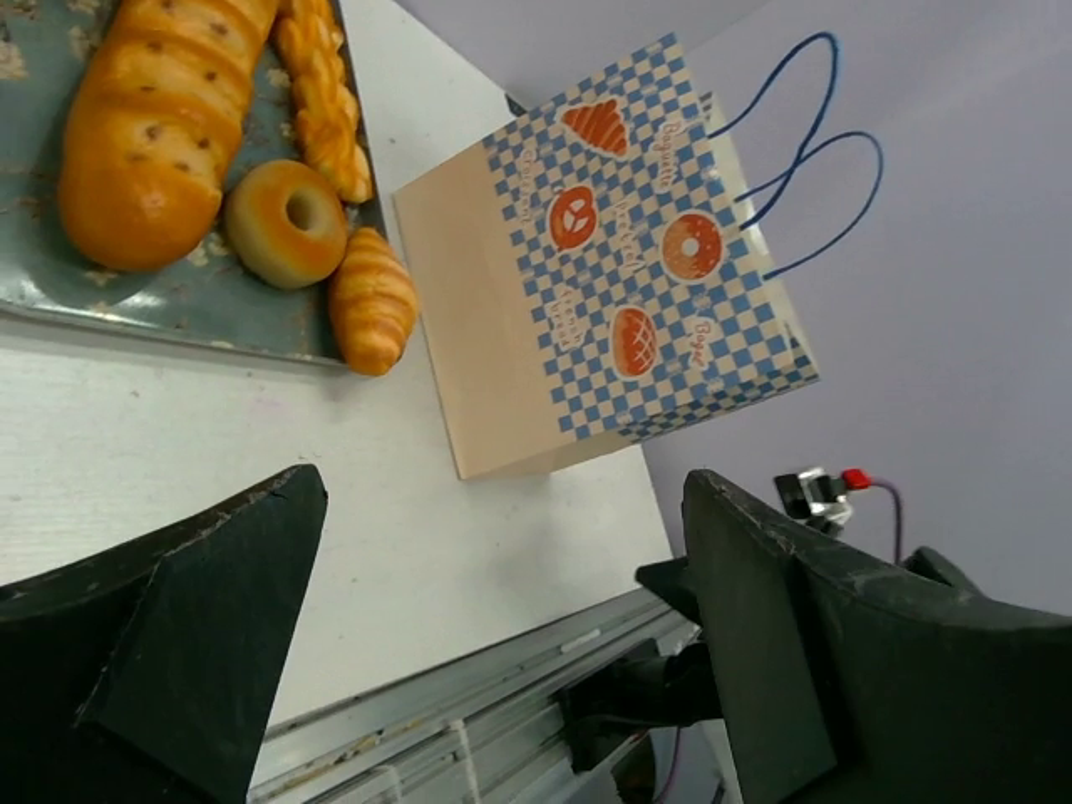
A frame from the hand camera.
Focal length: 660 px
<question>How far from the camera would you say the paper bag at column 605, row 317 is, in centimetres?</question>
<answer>50.5 cm</answer>
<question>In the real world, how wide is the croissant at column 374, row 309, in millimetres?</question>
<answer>64 mm</answer>
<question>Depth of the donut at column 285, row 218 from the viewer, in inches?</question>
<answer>17.0 in</answer>
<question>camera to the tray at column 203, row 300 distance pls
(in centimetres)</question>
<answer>40.5 cm</answer>
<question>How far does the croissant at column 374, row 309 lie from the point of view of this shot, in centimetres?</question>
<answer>46.3 cm</answer>
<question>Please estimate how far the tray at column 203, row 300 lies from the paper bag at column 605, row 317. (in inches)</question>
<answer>11.0 in</answer>
